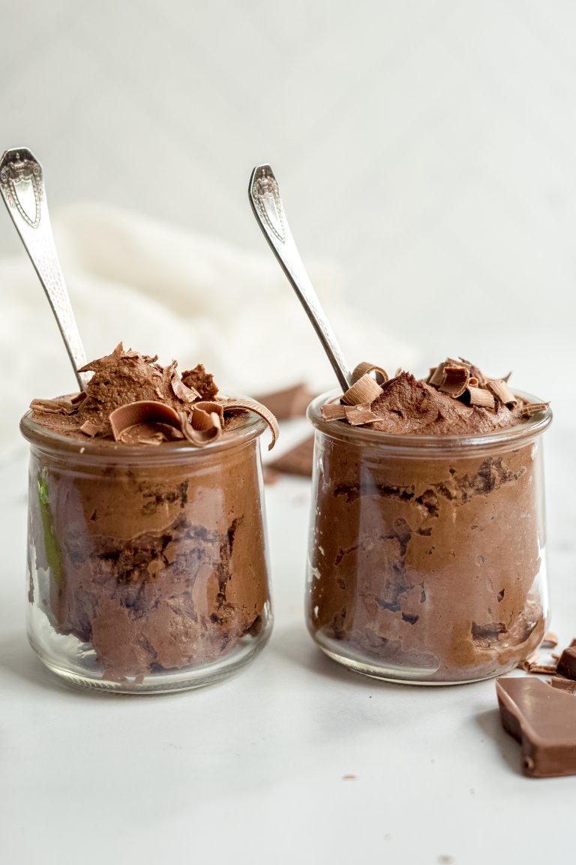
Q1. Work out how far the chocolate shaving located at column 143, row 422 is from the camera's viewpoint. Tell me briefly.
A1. I'd estimate 42.0 cm.

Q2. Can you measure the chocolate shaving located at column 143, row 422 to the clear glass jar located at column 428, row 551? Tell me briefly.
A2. I'd say 8.8 cm.

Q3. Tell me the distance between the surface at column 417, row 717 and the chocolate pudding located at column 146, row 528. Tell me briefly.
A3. About 9.4 cm.

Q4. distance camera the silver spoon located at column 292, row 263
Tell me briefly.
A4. 45.8 cm, roughly.

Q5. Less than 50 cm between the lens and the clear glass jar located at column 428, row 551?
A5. yes

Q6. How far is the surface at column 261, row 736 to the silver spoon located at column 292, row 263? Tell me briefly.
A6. Best guess: 14.4 cm.

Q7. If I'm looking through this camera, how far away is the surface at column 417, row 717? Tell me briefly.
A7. 42.3 cm, roughly.

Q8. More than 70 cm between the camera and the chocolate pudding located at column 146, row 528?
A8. no

